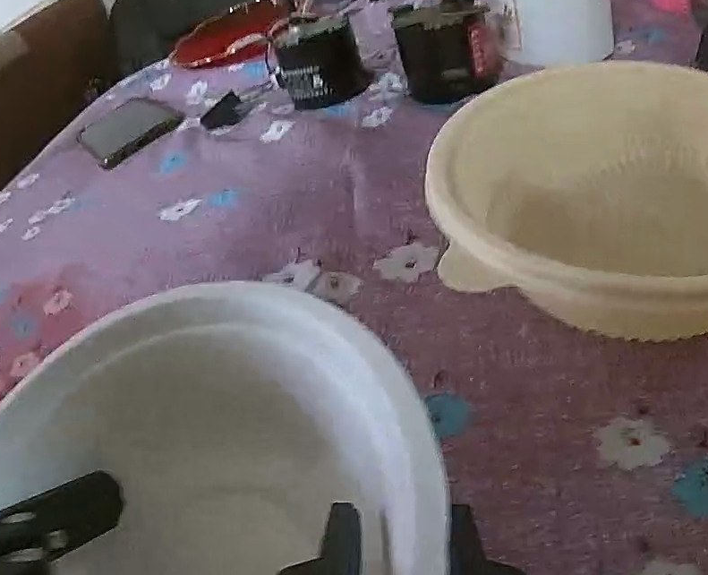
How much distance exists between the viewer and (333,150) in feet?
1.013

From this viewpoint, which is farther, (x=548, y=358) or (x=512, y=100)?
(x=512, y=100)

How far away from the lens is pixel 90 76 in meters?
1.535

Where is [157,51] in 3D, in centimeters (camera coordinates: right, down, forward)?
(-57.5, -70.5, 143.7)

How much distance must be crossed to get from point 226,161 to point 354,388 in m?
0.258

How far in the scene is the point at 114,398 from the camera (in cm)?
16.1

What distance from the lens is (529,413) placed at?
155 mm

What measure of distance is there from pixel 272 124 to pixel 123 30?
4.622 feet

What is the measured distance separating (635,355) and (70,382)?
181 millimetres

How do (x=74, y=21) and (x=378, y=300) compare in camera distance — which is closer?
(x=378, y=300)

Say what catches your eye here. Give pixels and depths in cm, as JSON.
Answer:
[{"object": "beige bowl", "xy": [634, 207], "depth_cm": 20.4}, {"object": "white deep plate", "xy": [188, 440], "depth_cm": 16.2}]

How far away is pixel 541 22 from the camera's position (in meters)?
0.311

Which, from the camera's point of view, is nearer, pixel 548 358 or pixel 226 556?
pixel 226 556

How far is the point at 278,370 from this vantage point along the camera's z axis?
0.147m

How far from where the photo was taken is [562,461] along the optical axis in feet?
0.462

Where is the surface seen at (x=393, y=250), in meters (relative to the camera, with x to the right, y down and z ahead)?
(0.016, -0.015, 0.227)

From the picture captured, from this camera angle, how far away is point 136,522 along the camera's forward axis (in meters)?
0.154

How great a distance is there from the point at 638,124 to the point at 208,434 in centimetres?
20.9
